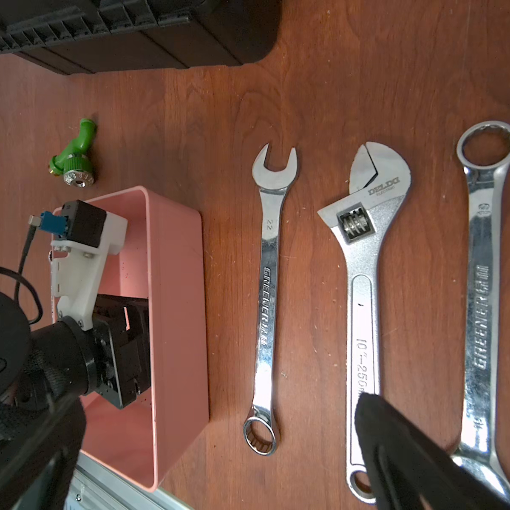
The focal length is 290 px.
- From fingertips to the combination wrench, what's the distance? Measure in cm.
= 16.5
